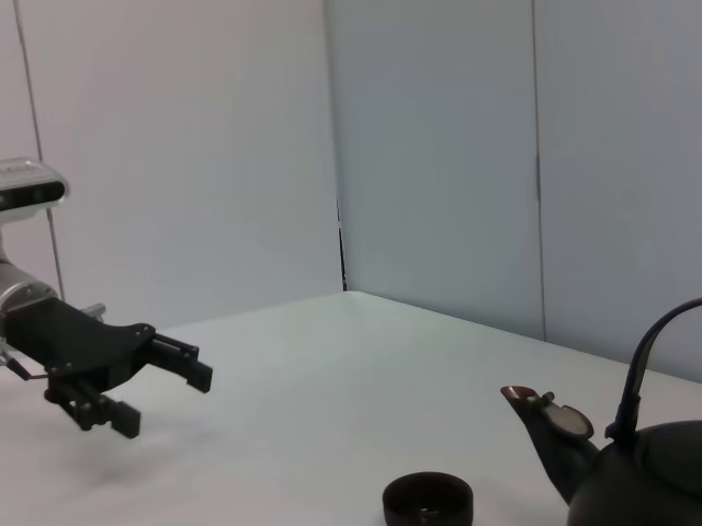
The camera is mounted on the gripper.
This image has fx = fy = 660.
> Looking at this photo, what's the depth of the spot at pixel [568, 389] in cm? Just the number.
58.8
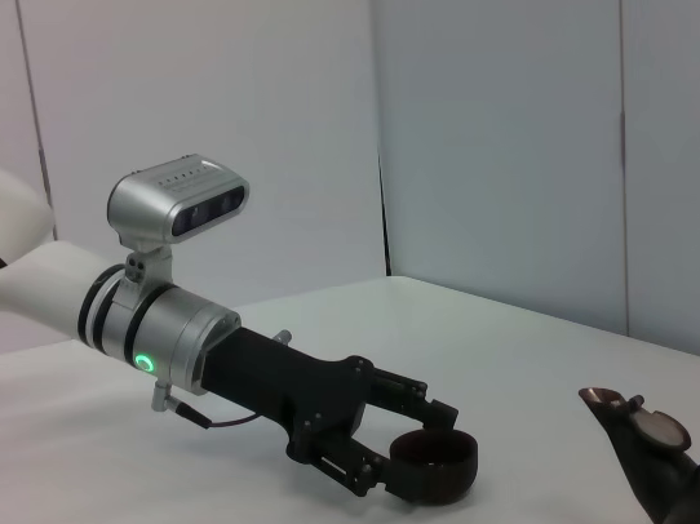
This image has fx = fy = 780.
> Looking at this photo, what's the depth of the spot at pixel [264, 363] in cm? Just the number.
44.9
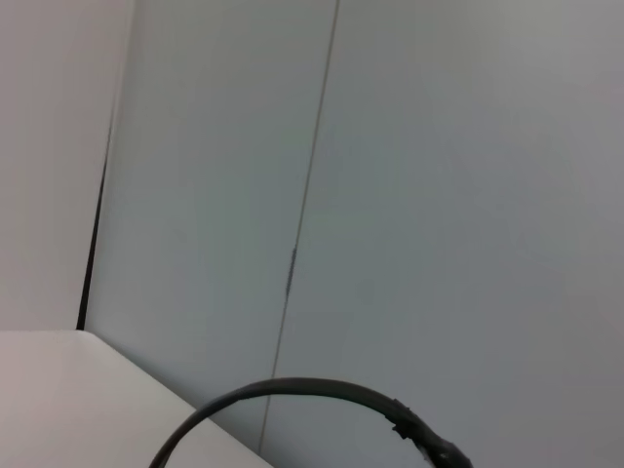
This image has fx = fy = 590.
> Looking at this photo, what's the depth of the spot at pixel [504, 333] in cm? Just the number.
42.3
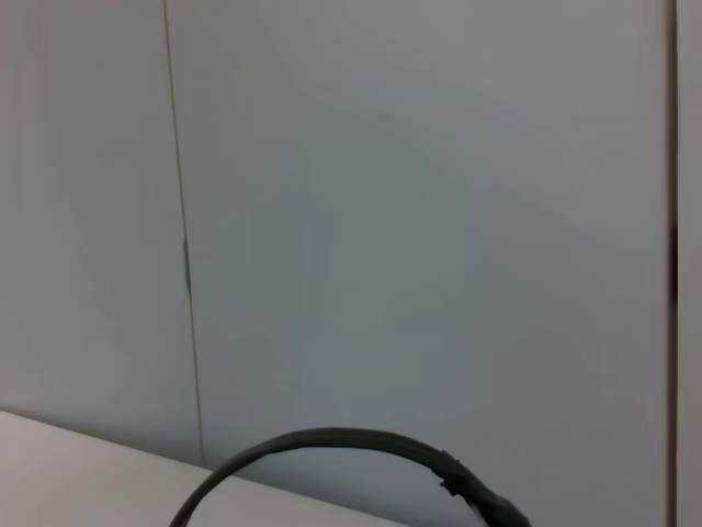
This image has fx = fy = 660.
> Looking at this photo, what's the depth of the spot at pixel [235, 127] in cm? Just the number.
53.9
